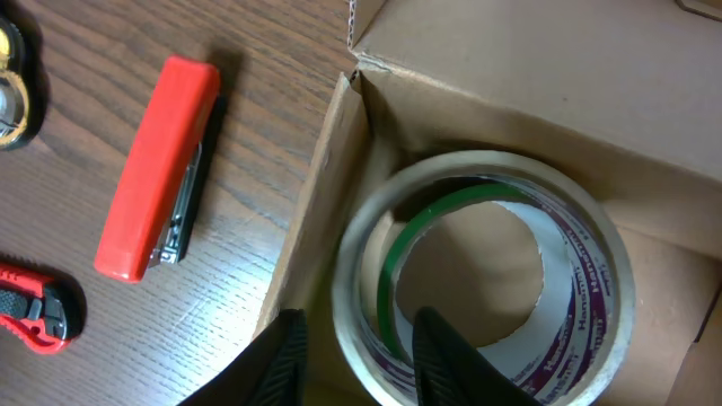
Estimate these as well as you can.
Horizontal direction the tape roll at [557, 196] must be moved in the image to align with the gripper: left.
In order to be centred horizontally, the box at [568, 82] would have to be shifted to the left.
The vertical direction in the picture that takes the box at [568, 82] to the tape roll at [557, 196] is down.
